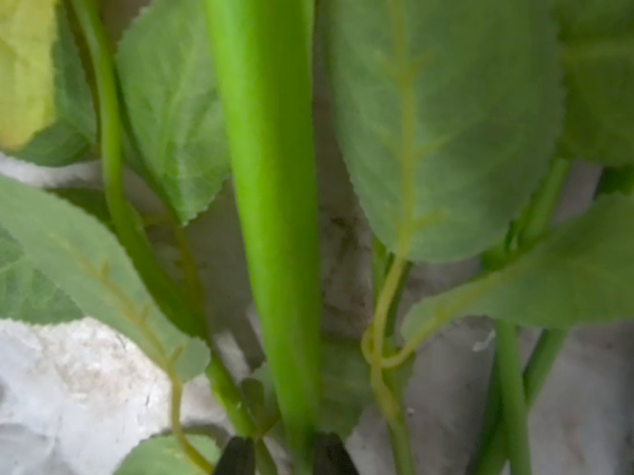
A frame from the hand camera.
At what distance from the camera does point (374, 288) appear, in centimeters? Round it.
around 11 cm
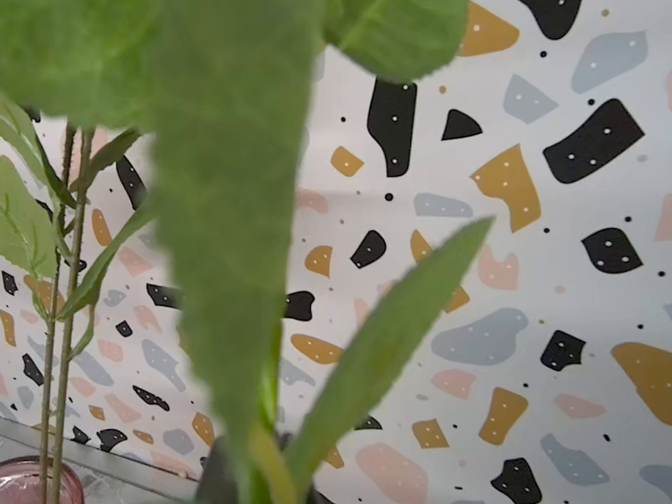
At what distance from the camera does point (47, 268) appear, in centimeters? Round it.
around 26 cm
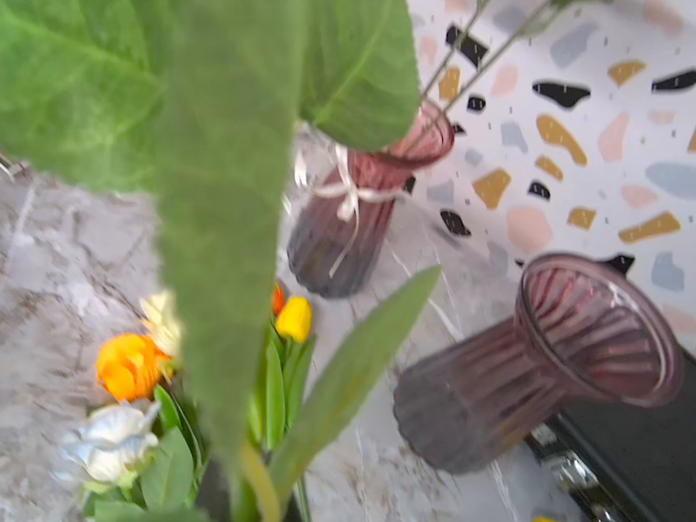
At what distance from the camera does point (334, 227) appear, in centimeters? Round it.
around 42 cm
